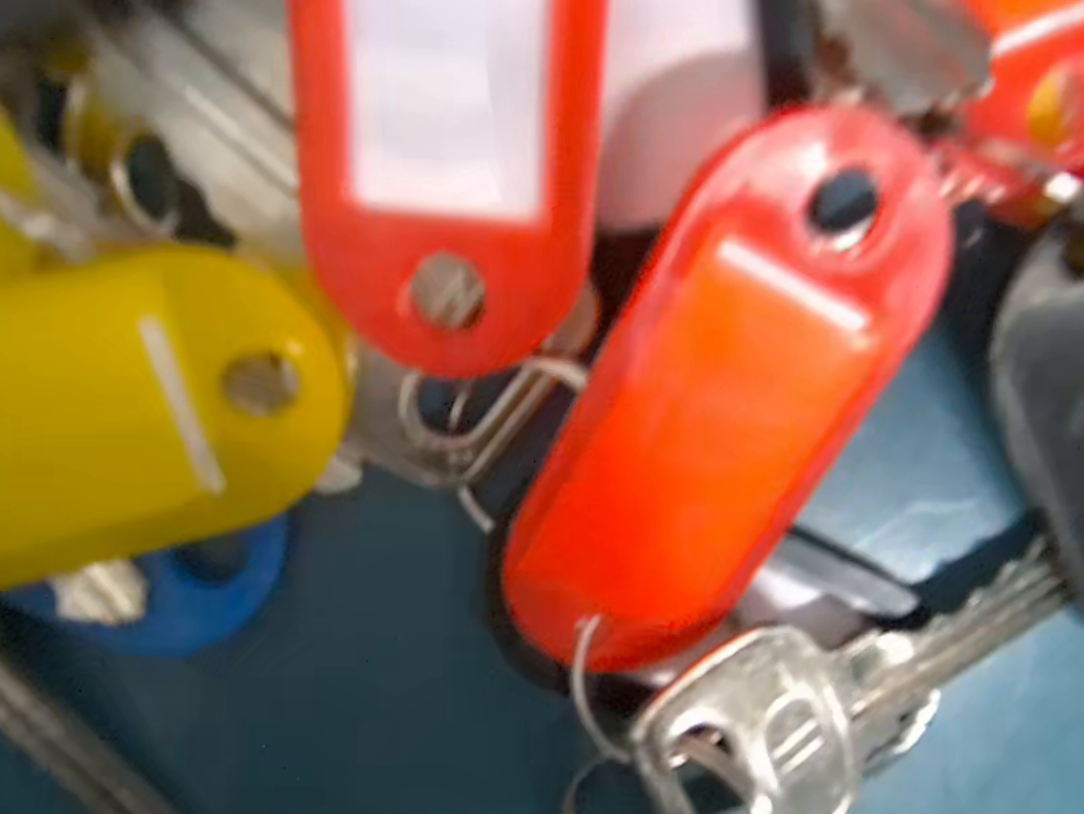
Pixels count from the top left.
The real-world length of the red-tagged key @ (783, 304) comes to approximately 47 millimetres.
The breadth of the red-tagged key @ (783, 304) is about 19 millimetres.
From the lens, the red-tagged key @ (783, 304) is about 64 millimetres away.
